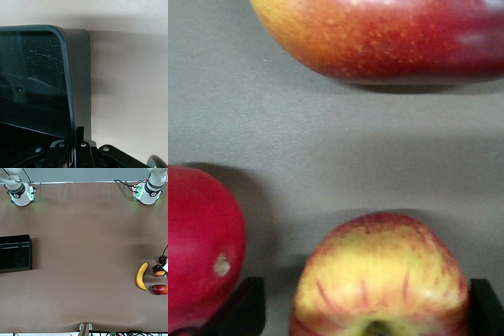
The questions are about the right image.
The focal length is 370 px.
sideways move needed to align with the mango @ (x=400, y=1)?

Right 1.4cm.

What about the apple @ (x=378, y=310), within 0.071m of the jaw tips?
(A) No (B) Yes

(B)

